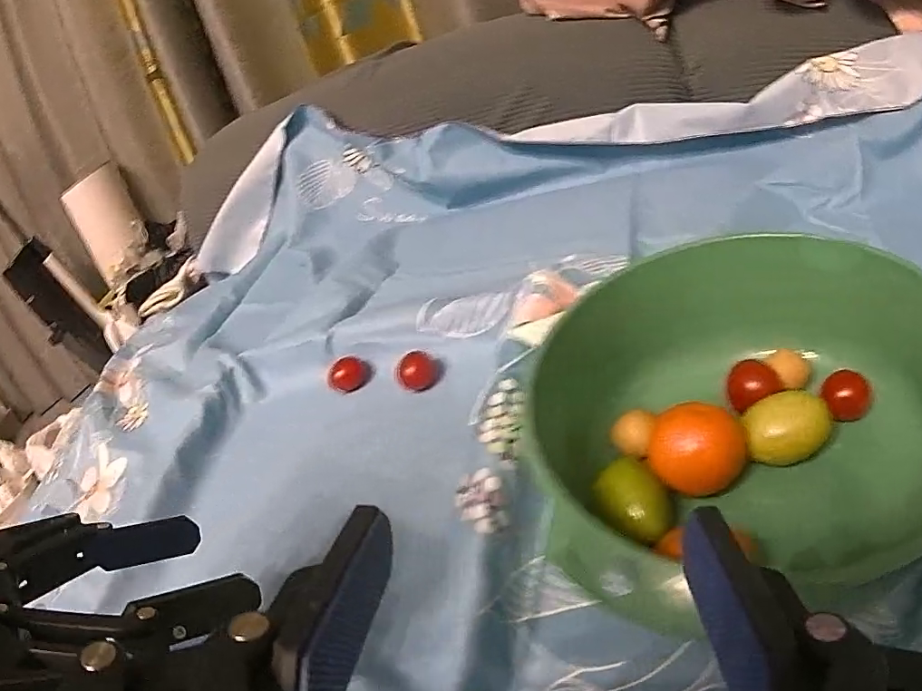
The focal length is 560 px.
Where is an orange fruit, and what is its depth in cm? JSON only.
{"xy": [699, 442], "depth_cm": 23.6}
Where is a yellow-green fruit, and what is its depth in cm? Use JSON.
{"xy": [790, 426], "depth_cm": 23.6}
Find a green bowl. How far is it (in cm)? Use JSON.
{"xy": [895, 480], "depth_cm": 22.1}
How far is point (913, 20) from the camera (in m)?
0.433
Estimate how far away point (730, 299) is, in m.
0.293
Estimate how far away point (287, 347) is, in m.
0.433
